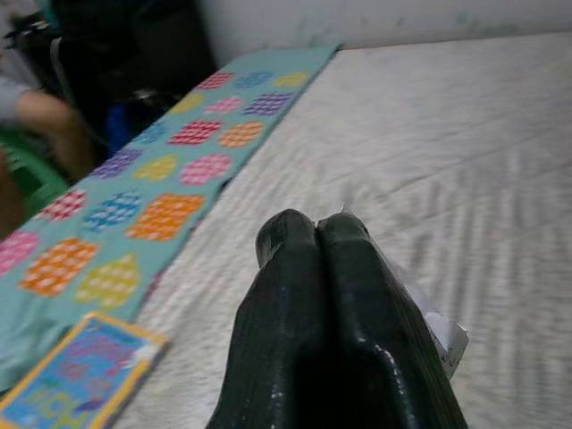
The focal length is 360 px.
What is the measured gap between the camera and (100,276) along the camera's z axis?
2.252 feet

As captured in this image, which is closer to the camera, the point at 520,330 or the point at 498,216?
the point at 520,330

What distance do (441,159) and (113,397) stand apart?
2.240ft

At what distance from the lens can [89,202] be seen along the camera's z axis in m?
0.90

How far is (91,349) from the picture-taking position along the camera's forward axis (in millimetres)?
557

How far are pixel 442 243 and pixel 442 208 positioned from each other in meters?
0.08

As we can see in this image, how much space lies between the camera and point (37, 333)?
58.5 cm

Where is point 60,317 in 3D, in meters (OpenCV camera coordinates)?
(-0.383, 0.174, 0.625)

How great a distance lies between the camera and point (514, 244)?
0.53 m

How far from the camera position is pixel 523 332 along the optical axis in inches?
17.10

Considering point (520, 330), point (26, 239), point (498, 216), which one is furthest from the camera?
point (26, 239)

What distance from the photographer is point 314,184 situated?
74.7 cm

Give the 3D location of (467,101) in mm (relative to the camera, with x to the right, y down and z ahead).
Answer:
(435, -271, 857)

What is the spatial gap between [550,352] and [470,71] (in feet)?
2.58

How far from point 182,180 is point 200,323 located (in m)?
0.42

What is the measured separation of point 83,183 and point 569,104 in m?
1.17

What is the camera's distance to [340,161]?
788 mm

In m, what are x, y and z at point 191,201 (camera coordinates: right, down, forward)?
(-0.203, -0.030, 0.798)

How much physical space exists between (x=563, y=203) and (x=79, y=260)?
872 mm

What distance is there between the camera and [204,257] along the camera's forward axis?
0.66 meters

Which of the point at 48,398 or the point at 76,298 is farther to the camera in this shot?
the point at 76,298

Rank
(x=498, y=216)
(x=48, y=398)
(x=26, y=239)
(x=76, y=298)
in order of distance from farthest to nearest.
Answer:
(x=26, y=239) > (x=76, y=298) > (x=498, y=216) > (x=48, y=398)

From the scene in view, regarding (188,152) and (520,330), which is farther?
(188,152)
